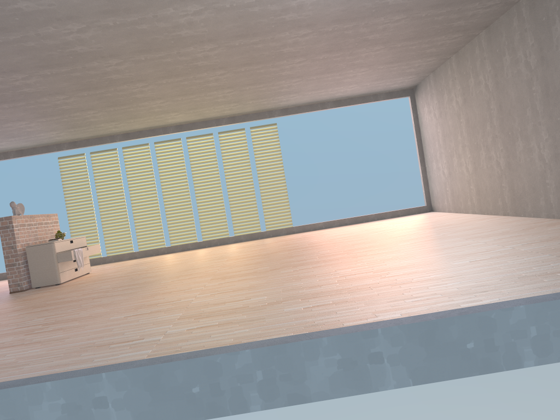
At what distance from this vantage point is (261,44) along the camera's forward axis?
5.52 metres

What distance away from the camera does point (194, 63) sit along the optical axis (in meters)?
5.83

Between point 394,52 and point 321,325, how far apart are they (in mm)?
5228

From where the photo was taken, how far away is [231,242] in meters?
9.59

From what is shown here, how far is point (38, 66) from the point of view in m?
5.09

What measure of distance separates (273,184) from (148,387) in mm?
7890

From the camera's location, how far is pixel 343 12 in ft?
16.2

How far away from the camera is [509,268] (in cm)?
319

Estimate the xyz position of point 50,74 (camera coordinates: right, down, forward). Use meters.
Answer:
(-2.56, -1.51, 5.41)

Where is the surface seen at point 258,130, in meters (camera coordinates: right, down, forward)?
(-0.43, -1.56, 9.59)

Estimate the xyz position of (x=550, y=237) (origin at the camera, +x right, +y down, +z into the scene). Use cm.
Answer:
(235, 23, 421)

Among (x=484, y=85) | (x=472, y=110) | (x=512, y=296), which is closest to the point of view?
(x=512, y=296)

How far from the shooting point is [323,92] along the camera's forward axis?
28.2ft

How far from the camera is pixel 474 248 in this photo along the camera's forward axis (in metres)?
4.27

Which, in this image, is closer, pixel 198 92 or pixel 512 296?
pixel 512 296

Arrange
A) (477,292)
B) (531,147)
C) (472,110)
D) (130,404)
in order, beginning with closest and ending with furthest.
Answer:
(130,404)
(477,292)
(531,147)
(472,110)

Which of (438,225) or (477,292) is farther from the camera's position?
(438,225)

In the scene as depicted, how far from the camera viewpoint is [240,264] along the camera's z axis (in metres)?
5.84

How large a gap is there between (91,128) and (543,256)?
24.6 feet

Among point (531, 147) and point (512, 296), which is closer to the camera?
point (512, 296)

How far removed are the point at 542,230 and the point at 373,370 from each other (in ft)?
11.8

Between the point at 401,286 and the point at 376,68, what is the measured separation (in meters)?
5.11

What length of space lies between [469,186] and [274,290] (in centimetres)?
499
